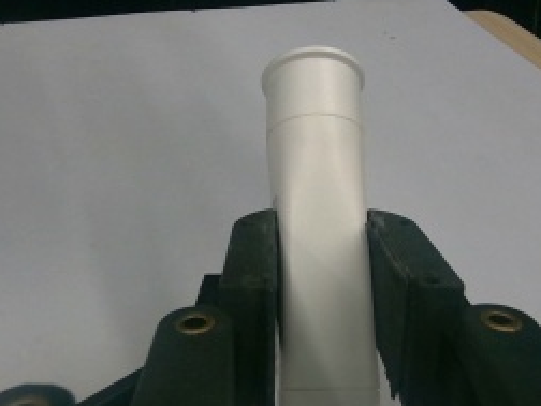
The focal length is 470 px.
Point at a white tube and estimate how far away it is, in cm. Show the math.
Position in the image: (314, 233)
Opposite edges: (280, 253), (366, 250)
Size in the image = √((366 - 280)² + (253 - 250)²) = 86 px
Physical size ≈ 1.5 cm
Depth = focal length · physical size / size in the image = 470 · 1.5 / 86 = 8.2 cm
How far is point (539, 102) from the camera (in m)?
0.34
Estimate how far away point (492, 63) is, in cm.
36.9
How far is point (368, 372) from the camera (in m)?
0.07
